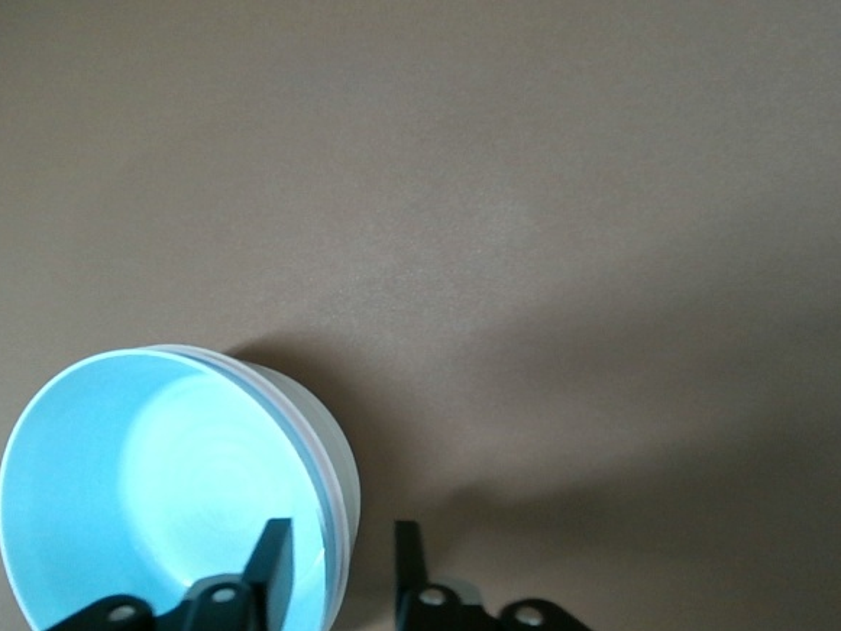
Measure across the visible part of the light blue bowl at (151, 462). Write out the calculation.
Actual span ≈ 11.4 cm
Edges: (3, 458), (349, 553)
Apparent span = √((349 − 3)² + (553 − 458)²) = 359 px
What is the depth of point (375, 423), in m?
0.211
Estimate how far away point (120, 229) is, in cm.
23.7
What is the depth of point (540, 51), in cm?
18.6
